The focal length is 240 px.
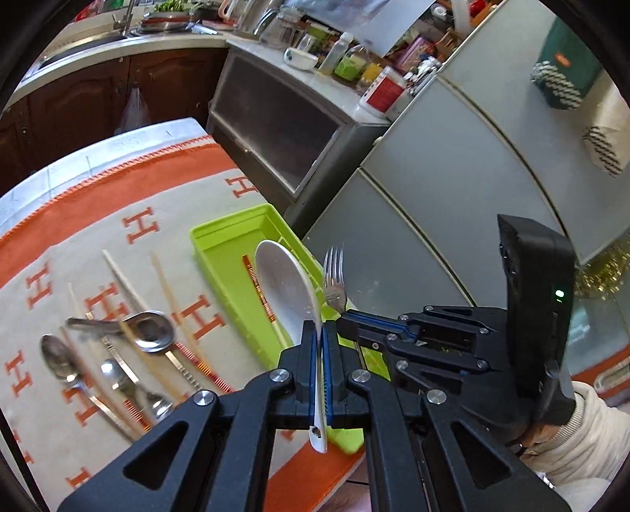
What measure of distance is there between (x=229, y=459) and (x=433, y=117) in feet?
1.96

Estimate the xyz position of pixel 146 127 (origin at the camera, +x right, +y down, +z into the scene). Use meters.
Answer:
(-0.329, -0.274, 0.331)

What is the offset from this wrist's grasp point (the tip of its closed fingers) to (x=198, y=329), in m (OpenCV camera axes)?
(-0.125, 0.032, 0.107)

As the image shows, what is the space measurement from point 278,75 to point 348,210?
0.47 m

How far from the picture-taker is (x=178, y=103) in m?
0.67

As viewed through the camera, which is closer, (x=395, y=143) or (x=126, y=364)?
(x=126, y=364)

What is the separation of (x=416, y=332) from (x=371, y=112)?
25.75 inches

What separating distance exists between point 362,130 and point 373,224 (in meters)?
0.26

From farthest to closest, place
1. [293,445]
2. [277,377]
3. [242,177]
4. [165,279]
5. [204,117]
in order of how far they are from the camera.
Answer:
1. [204,117]
2. [242,177]
3. [165,279]
4. [293,445]
5. [277,377]

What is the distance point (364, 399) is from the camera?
0.237 ft

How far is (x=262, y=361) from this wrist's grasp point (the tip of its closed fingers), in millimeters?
150

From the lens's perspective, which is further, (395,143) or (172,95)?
(172,95)

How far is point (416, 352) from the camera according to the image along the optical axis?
0.426 ft

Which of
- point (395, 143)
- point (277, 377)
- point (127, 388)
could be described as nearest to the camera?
point (277, 377)

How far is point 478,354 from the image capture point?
116mm

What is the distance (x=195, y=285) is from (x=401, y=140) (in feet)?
1.71

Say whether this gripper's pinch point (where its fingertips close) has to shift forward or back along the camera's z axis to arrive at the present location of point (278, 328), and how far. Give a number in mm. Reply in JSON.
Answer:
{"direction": "forward", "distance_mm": 148}

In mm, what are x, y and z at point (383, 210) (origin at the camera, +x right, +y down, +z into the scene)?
(184, -150, 614)

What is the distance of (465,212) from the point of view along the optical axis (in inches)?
18.77

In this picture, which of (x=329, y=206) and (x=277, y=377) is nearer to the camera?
(x=277, y=377)

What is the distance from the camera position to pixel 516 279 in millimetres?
84

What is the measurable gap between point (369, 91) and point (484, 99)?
344 millimetres

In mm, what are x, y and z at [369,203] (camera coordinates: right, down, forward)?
(150, -175, 630)

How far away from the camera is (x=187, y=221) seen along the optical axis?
0.29 m

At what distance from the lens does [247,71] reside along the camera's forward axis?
591mm

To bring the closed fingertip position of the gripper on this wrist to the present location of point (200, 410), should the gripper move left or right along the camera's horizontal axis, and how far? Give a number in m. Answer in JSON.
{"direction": "left", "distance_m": 0.034}

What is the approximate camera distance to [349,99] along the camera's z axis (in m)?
0.57
